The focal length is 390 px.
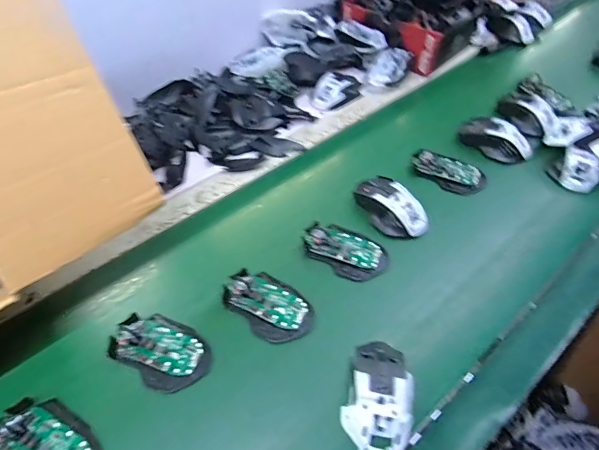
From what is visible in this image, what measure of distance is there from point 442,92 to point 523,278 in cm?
44.1

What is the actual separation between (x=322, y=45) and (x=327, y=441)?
739mm

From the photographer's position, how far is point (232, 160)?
65.0 cm

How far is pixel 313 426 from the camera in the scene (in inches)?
15.50

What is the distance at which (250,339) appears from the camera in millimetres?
454

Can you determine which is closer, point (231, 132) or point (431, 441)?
point (431, 441)

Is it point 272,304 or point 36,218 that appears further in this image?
point 272,304

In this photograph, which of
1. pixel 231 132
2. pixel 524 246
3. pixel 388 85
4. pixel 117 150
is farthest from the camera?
pixel 388 85

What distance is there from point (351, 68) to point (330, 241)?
0.467 metres

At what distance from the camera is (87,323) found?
18.04 inches

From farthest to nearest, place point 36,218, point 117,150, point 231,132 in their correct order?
1. point 231,132
2. point 117,150
3. point 36,218

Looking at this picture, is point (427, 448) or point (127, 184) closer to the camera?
point (427, 448)

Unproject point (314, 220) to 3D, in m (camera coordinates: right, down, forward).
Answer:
(0.021, -0.006, 0.568)

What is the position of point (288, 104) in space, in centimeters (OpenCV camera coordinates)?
(-2.1, -22.6, 73.1)

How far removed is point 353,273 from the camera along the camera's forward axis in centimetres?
51.2

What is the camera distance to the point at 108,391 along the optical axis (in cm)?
40.4

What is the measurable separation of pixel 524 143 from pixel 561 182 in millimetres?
87

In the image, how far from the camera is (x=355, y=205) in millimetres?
583

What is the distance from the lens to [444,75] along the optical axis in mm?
796

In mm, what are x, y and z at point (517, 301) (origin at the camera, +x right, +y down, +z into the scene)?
(274, 96, 496)

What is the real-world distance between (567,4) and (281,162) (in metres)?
0.962

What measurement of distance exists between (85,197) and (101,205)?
1.8cm

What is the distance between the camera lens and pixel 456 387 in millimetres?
427
